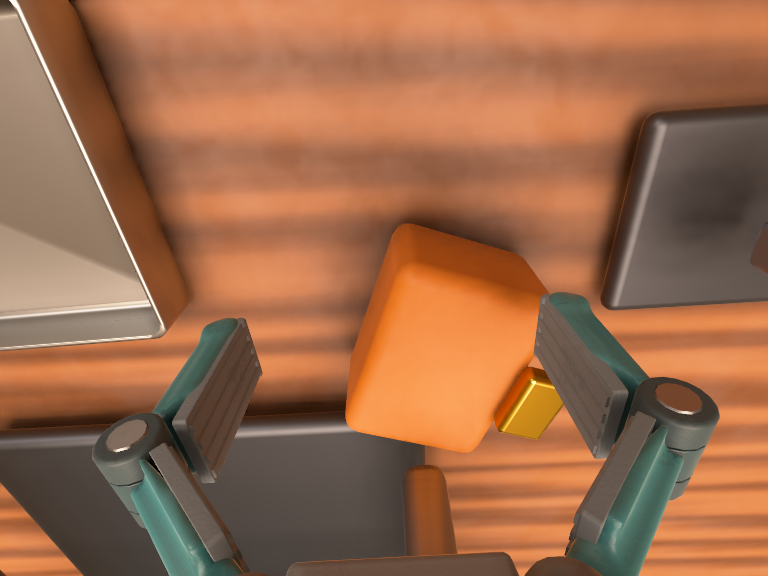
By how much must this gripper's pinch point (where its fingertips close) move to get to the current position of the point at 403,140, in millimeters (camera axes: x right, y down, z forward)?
(5, -81, 38)

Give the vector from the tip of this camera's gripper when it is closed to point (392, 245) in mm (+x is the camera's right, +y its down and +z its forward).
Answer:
(1, -35, 43)

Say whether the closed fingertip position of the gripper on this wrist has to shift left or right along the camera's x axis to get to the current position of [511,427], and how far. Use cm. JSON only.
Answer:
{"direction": "right", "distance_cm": 5.3}

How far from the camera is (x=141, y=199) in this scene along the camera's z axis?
0.18m

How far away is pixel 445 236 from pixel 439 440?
98mm

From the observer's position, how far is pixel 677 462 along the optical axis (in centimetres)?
8.1

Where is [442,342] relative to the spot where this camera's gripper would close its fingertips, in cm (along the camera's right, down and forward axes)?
(2.1, 0.6, 2.5)

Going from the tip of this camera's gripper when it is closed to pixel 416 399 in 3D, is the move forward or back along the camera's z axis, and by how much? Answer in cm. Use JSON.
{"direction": "forward", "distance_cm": 4.1}

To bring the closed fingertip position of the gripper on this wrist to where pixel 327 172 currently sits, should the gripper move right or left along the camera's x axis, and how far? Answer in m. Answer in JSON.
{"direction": "left", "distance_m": 0.029}

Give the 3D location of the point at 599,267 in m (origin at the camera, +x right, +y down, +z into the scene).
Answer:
(0.113, -0.011, 0.206)

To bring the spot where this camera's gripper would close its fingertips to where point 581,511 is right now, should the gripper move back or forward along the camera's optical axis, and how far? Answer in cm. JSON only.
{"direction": "back", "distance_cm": 6.8}

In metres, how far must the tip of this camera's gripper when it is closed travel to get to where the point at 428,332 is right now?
0.03

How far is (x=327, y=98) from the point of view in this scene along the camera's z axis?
16.5 cm

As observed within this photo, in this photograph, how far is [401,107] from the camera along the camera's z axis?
0.17 meters

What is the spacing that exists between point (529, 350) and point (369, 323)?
7.2 centimetres

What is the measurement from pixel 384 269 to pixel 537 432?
0.330ft

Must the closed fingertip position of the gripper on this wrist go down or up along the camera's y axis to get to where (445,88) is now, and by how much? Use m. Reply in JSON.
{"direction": "up", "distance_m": 0.099}

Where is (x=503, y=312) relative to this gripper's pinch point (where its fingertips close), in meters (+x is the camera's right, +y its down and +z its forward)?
(0.043, -0.006, 0.018)

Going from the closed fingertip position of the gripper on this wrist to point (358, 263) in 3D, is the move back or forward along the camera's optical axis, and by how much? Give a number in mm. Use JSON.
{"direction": "forward", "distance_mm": 68}

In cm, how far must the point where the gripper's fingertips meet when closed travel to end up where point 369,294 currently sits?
7.9
